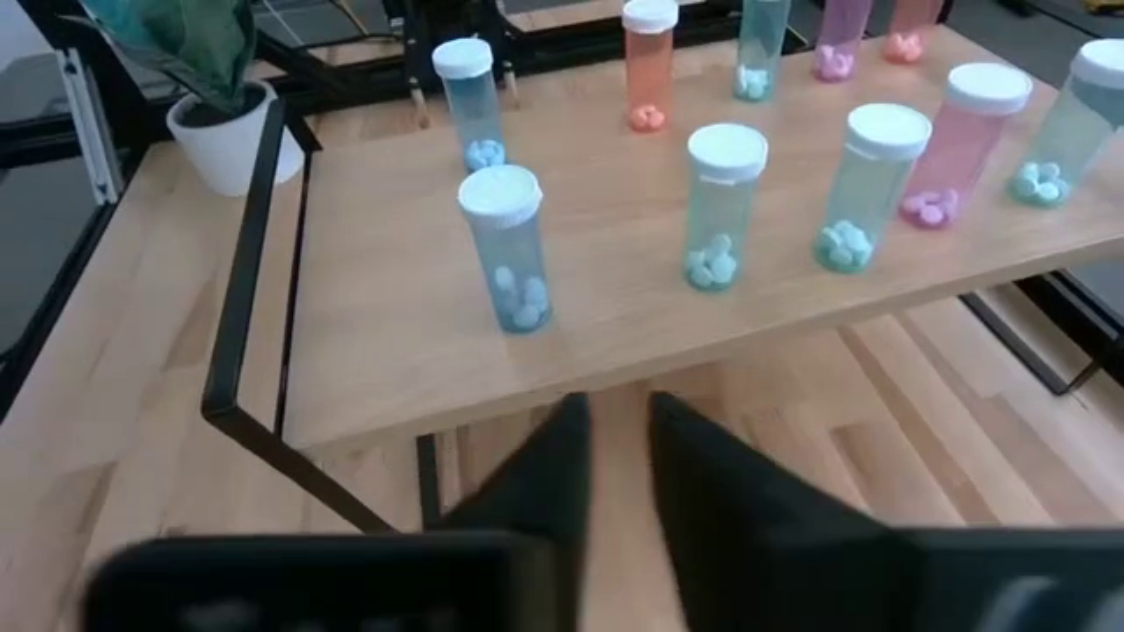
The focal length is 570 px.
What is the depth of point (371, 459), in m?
0.36
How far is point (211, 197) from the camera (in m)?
0.56
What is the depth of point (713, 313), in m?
0.22
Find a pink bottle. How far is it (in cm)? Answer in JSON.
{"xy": [989, 86], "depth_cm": 20.2}
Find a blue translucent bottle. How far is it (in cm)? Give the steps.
Position in the image: (462, 55)
Endpoints: (450, 108), (497, 97)
Span in the image = sqrt((497 - 450)^2 + (108 - 97)^2) = 48 px
Physical span ≈ 2.3 cm
Distance from the camera = focal length * physical span / span in the image = 570 * 2.3 / 48 = 27.3 cm
